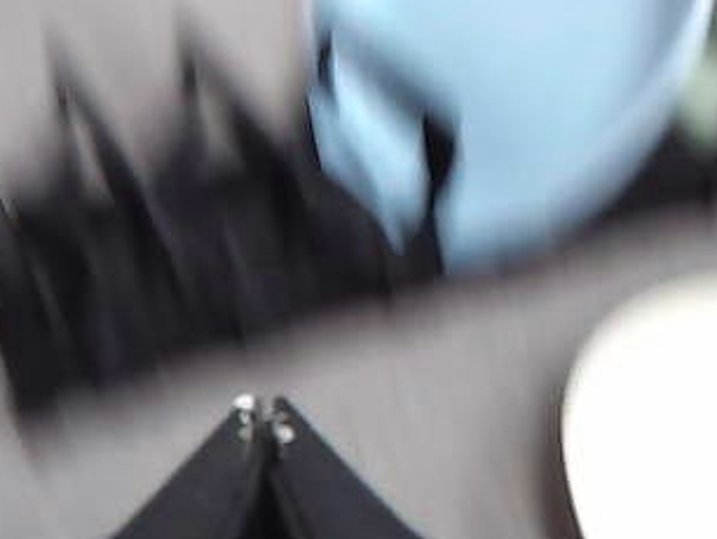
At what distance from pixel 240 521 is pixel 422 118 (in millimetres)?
312

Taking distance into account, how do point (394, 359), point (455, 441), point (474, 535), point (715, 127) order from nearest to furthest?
1. point (474, 535)
2. point (455, 441)
3. point (394, 359)
4. point (715, 127)

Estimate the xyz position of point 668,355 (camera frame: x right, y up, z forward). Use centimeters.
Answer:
(10.9, -3.0, 39.1)

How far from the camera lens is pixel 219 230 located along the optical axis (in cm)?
40.0

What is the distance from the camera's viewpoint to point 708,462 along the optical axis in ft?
1.200

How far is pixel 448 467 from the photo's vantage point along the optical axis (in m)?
0.360

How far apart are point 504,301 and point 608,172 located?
0.075 m

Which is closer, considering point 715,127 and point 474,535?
point 474,535

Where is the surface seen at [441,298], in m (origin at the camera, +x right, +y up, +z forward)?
(0.032, -0.011, 0.424)

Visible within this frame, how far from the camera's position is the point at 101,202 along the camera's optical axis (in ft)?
1.340

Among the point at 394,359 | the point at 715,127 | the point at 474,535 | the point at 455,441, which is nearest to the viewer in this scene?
the point at 474,535

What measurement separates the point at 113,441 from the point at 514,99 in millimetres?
207

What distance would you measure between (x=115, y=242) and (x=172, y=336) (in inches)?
1.80

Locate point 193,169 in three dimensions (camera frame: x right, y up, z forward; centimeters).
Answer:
(-6.8, 4.1, 43.1)

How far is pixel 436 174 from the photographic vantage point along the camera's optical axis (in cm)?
40.1

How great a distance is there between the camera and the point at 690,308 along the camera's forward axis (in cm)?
40.6

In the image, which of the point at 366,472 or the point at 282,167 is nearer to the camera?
the point at 366,472

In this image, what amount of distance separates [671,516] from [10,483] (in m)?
0.207

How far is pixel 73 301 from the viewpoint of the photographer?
1.200 feet

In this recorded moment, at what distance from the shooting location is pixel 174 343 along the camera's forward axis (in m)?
0.372

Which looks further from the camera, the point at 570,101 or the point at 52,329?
the point at 570,101

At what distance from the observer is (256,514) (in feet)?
0.359

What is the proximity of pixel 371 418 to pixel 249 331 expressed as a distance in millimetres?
54
